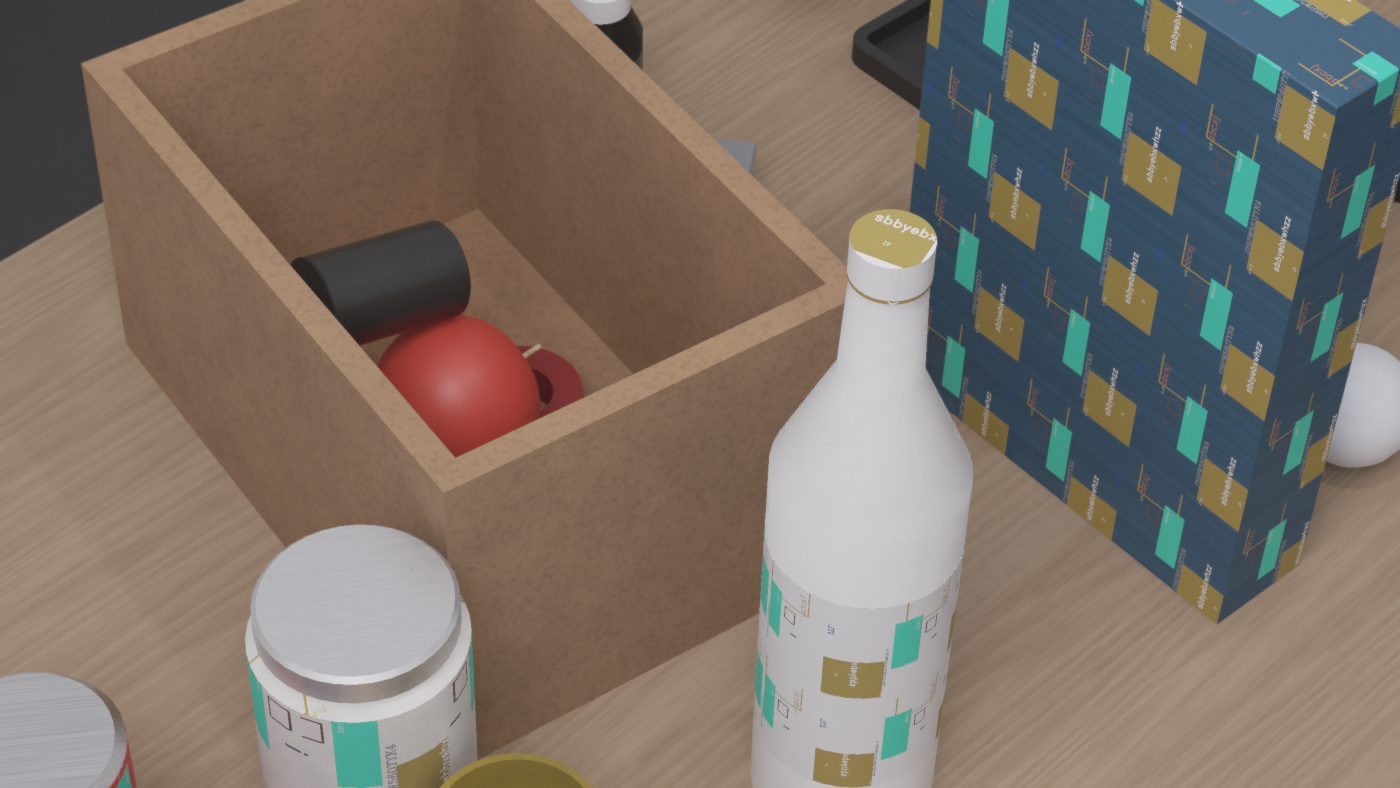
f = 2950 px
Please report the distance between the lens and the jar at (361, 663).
I'd say 1.08 meters.
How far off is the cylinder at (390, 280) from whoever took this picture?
Roughly 1.24 meters.
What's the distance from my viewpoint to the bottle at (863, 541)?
Approximately 1.07 meters.
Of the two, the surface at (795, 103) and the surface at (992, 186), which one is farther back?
The surface at (795, 103).
